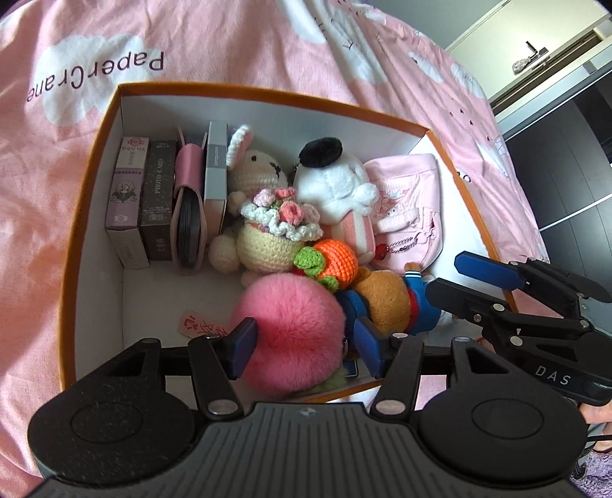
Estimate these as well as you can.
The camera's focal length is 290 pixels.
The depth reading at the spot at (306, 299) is 16.6cm.
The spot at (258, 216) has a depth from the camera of 19.0cm.
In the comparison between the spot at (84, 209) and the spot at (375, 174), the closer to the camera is the spot at (84, 209).
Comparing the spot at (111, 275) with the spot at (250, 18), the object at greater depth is the spot at (250, 18).
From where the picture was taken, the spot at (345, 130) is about 24.7cm away.
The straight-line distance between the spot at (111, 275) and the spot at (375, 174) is 26.4cm.
